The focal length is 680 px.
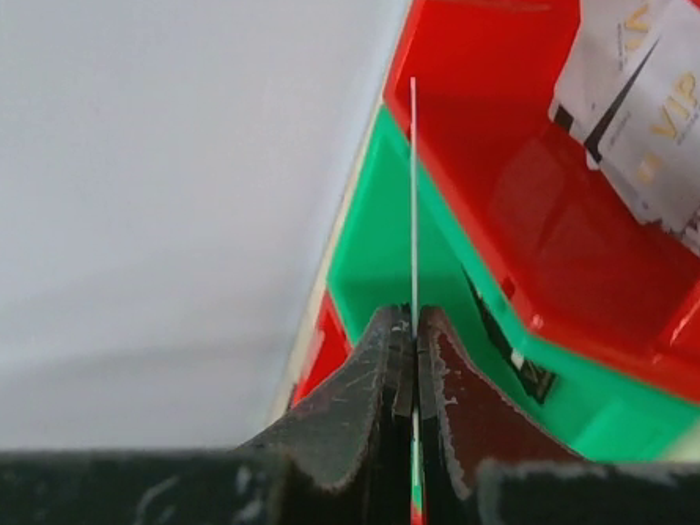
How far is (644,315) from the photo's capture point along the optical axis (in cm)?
22.2

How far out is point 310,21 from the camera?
1.473 feet

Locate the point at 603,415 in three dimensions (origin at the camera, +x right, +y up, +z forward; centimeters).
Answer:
(9.1, -5.5, 23.9)

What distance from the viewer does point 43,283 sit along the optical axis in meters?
0.565

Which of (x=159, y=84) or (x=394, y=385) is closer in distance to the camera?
(x=394, y=385)

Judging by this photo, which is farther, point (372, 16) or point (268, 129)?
point (268, 129)

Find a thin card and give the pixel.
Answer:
(414,222)

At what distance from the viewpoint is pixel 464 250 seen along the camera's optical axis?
0.824ft

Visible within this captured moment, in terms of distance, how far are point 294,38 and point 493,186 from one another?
248 mm

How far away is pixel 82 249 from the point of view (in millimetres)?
548

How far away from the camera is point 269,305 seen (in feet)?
2.227

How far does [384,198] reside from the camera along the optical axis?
33.3cm

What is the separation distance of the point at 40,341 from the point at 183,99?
275 mm

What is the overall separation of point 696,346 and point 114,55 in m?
0.372

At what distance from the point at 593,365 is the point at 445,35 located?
0.488ft

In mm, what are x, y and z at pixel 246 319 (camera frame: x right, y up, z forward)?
(-99, -55, 685)

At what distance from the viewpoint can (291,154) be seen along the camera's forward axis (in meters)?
0.537

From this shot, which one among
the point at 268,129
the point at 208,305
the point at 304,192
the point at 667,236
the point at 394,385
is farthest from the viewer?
the point at 208,305
